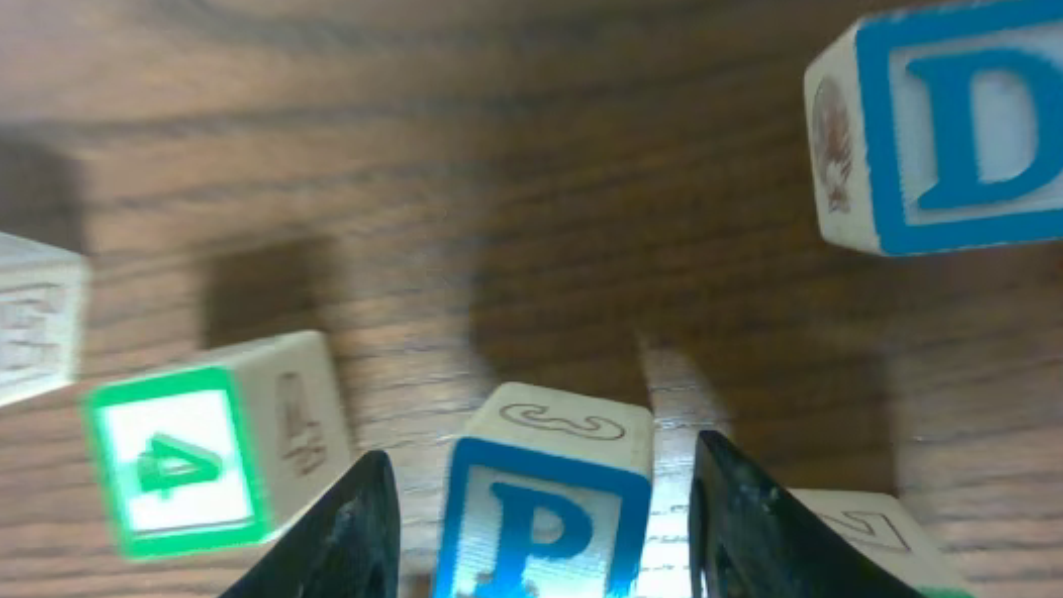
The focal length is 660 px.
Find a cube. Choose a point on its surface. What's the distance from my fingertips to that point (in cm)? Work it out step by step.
Where the fingertips would meet: pixel (525, 502), depth ≈ 9.5 cm
Cube: pixel (975, 132), depth ≈ 8.0 cm
Forward = object depth - fingertip depth = 8.0 - 9.5 = -1.5 cm
Right of the fingertips ≈ 5.5 cm
Down from the fingertips ≈ -5.1 cm
Distance = √(forward² + right² + down²) = √((-1.5)² + 5.5² + (-5.1)²) = 7.6 cm
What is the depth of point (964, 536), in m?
0.112
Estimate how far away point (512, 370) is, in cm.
12.6
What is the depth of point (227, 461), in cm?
10.5
